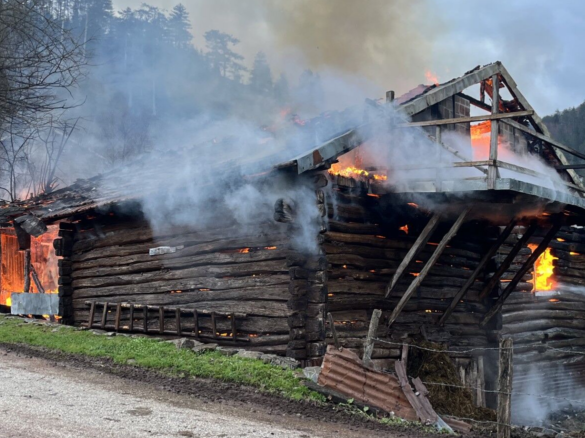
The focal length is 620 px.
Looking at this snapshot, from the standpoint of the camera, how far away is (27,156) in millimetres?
27306

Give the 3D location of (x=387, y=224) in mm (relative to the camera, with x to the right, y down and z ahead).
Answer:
(1857, 127, 12021)

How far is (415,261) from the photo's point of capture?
40.7 ft

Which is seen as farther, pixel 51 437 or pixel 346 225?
pixel 346 225

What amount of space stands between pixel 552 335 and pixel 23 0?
16.8 m

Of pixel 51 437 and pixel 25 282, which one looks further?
pixel 25 282

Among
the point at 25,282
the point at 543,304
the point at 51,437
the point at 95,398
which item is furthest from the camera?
the point at 25,282

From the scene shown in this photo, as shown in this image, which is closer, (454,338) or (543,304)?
(454,338)

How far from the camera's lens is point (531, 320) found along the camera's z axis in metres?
16.3

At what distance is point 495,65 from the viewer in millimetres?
12315

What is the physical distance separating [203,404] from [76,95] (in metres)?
24.9

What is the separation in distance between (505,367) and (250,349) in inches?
190

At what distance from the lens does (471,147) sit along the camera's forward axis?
1310 centimetres

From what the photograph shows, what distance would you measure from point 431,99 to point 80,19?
2824 cm

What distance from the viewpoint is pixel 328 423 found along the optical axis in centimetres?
802

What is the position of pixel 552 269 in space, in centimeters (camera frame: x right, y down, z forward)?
(723, 141, 1692)

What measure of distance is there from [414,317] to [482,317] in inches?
95.7

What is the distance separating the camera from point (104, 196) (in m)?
14.2

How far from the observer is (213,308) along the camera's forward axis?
12.2m

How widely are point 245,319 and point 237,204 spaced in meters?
2.19

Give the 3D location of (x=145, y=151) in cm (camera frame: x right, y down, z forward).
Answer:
(-655, -298, 2775)

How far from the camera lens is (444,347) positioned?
40.4 ft

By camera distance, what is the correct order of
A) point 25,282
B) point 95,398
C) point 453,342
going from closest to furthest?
1. point 95,398
2. point 453,342
3. point 25,282
